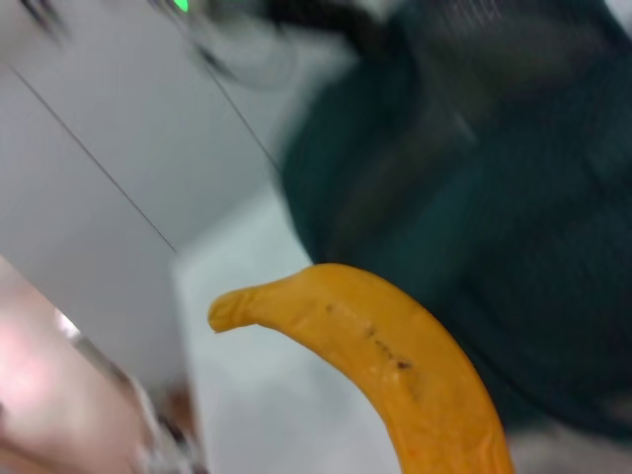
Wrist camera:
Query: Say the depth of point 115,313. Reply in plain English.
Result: Relative to the camera, point 115,313 sits at a depth of 168 cm.
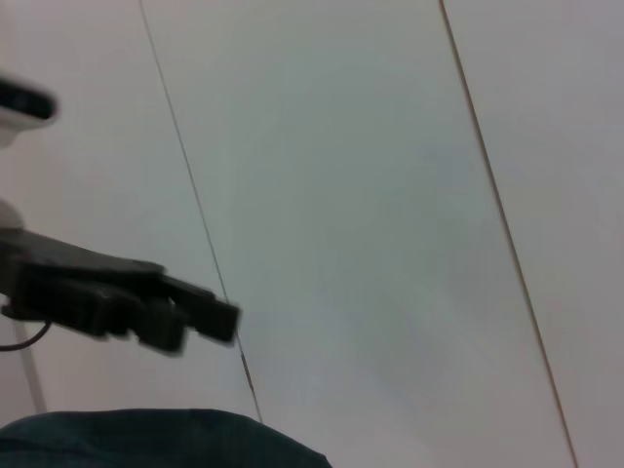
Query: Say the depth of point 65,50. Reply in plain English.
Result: Relative to the camera, point 65,50 sits at a depth of 83 cm.
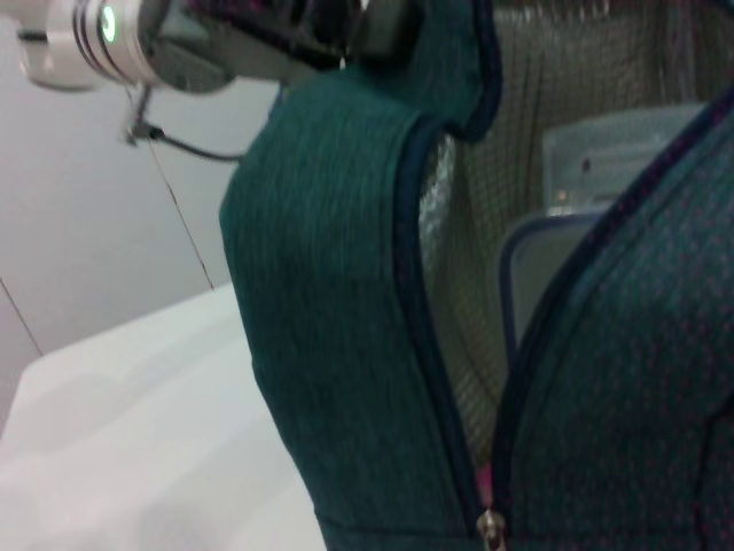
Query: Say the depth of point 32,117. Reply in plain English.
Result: Relative to the camera, point 32,117 sits at a depth of 128 cm.
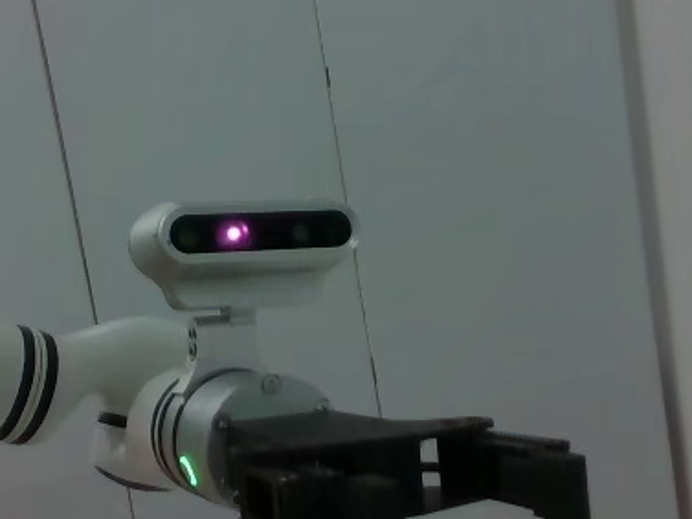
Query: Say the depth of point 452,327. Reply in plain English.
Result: Relative to the camera, point 452,327 sits at a depth of 146 cm.
